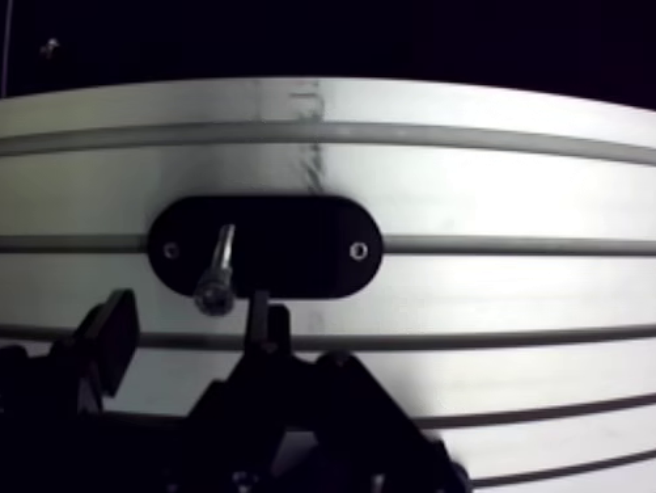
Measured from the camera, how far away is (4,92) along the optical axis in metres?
0.198

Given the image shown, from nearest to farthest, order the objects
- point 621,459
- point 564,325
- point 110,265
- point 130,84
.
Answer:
point 130,84 < point 110,265 < point 564,325 < point 621,459

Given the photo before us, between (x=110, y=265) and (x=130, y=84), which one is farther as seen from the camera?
(x=110, y=265)

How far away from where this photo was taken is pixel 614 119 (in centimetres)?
21.9

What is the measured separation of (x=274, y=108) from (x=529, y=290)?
0.498 ft

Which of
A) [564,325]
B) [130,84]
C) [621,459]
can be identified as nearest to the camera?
[130,84]

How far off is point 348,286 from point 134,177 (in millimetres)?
108

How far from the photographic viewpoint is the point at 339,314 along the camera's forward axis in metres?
0.237

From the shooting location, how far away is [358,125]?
8.60 inches

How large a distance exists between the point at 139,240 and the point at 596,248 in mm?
235

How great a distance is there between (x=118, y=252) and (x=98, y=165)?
0.042m

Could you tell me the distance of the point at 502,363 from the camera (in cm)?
25.1

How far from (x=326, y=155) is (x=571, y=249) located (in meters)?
0.137

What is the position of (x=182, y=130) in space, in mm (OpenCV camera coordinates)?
(-64, -52, 214)

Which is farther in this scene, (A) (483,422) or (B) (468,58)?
(A) (483,422)

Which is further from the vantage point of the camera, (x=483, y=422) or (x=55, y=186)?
(x=483, y=422)

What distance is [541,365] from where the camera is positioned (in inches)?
9.96

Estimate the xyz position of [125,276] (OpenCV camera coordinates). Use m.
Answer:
(-0.097, 0.014, 0.226)

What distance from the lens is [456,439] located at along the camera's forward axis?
0.864ft

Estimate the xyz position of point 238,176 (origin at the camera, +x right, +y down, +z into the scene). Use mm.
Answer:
(-39, -31, 217)

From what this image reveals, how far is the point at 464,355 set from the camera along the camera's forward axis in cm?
24.8

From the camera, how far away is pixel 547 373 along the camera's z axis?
254mm

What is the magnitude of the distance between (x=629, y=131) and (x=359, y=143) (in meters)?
0.143
